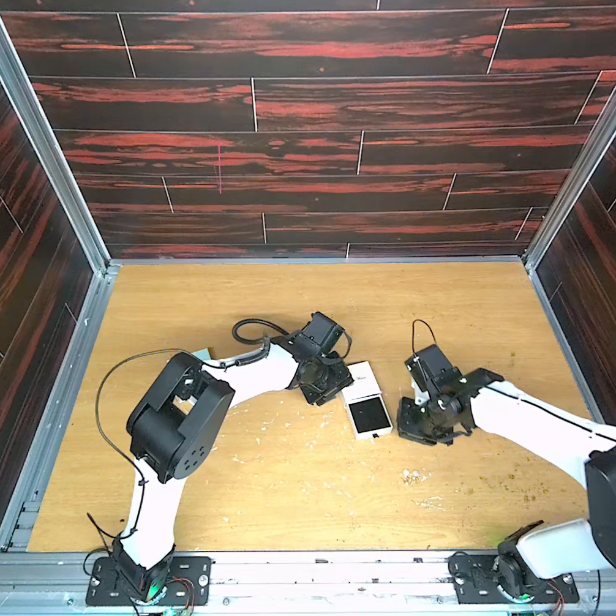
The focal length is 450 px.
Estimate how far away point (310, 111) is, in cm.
91.5
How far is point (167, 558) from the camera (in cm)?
66.4
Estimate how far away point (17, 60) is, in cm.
84.7
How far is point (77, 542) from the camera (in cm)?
79.2
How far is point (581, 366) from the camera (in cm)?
106.8
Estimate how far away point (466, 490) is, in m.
0.850
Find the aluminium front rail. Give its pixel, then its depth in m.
(340, 592), 0.749 m
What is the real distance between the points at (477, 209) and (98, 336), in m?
0.976
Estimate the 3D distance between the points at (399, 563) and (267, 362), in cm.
45.2
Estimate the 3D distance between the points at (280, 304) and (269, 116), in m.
0.445
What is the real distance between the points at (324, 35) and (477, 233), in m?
0.647
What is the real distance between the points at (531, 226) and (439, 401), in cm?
73.9
